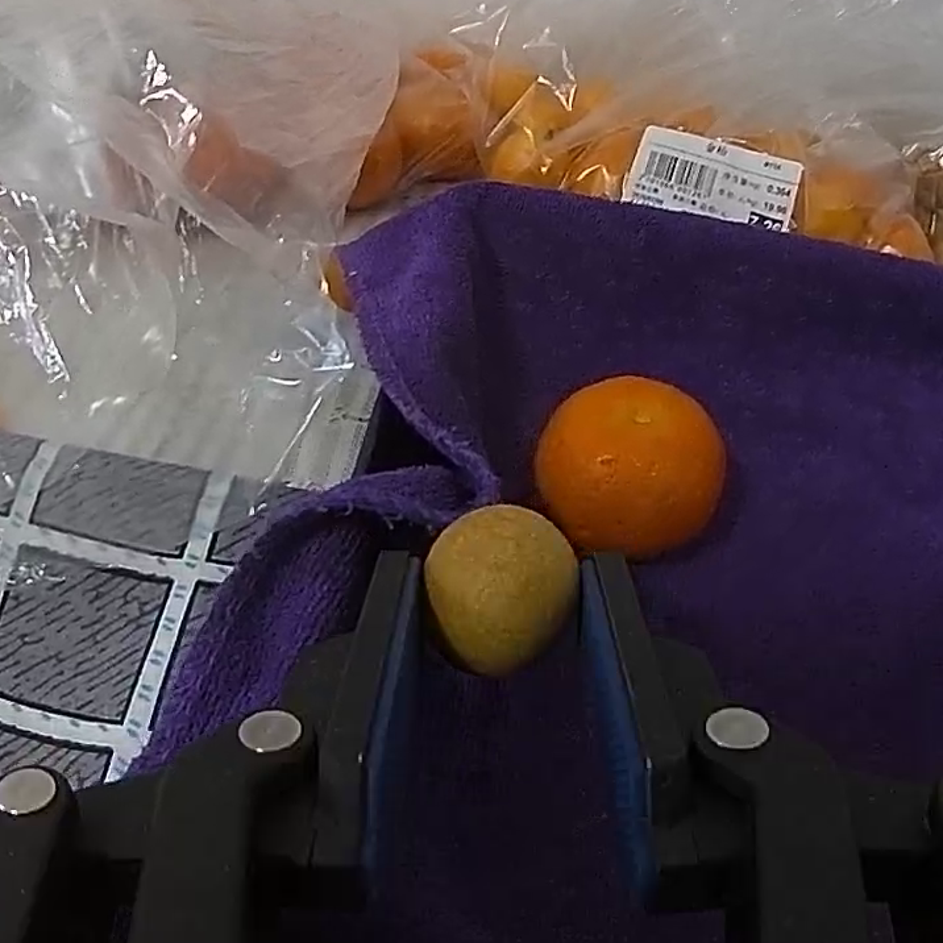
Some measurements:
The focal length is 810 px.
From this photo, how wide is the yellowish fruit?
For the yellowish fruit, the width is 2.3 centimetres.
